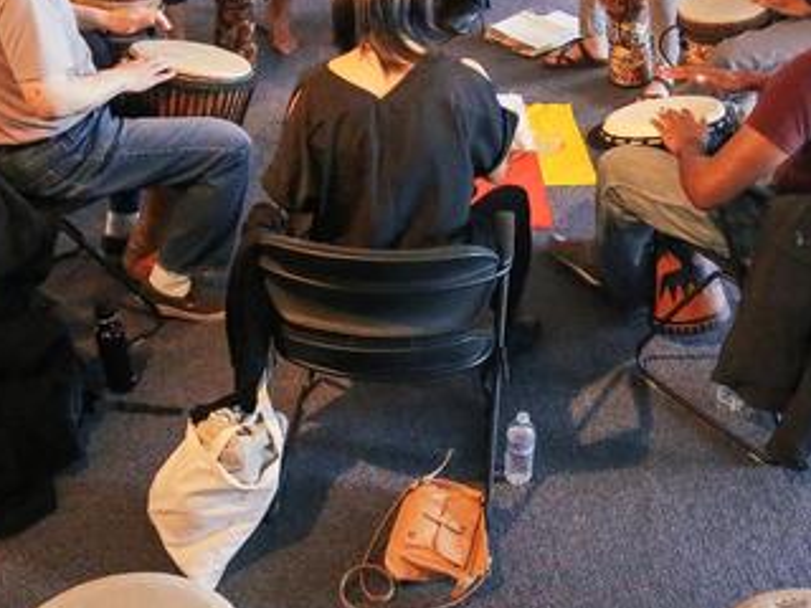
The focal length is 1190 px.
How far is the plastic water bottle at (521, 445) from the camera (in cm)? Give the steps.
Edges: (522, 411), (517, 488)
Actual span ≈ 18.7 cm
Span in pixels = √((522 − 517)² + (488 − 411)²) = 77 px
Distance from the camera = focal length × actual span / span in pixels = 1190 × 18.7 / 77 = 289.0 cm
